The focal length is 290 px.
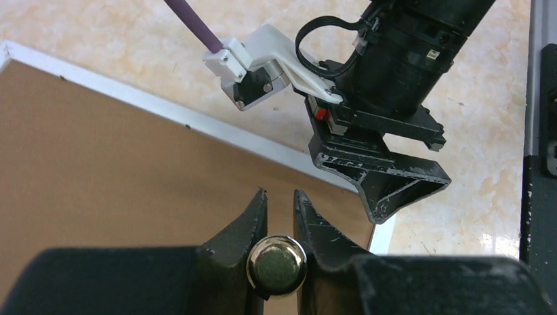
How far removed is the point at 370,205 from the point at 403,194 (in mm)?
26

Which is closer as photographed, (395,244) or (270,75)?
(270,75)

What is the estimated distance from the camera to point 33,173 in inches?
11.21

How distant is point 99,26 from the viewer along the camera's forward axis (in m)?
0.35

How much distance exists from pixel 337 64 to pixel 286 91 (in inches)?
4.90

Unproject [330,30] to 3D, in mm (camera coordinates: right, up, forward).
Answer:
(68, 166, 383)

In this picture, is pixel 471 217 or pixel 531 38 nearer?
pixel 471 217

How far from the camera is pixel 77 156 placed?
291mm

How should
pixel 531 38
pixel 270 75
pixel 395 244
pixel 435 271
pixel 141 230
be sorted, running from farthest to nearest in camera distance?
pixel 531 38 → pixel 395 244 → pixel 141 230 → pixel 270 75 → pixel 435 271

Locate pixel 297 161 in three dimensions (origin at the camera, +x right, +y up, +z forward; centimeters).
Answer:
(2.0, -0.4, 30.5)

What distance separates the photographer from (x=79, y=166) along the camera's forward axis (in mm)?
287

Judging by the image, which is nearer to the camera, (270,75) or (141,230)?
(270,75)

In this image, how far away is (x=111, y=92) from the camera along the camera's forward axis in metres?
0.33

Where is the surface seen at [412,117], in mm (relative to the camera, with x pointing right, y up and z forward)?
(90, 27, 194)

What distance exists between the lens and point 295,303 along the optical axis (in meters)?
0.27

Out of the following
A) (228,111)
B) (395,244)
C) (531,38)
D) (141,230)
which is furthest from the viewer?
(531,38)

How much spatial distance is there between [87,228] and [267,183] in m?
0.17

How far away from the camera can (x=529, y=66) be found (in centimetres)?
39.7

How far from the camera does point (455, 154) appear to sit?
0.34m

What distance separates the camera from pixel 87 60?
338 millimetres

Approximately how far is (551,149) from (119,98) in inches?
19.82

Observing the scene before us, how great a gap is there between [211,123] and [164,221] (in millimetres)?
108

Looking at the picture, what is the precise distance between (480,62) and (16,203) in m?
0.56
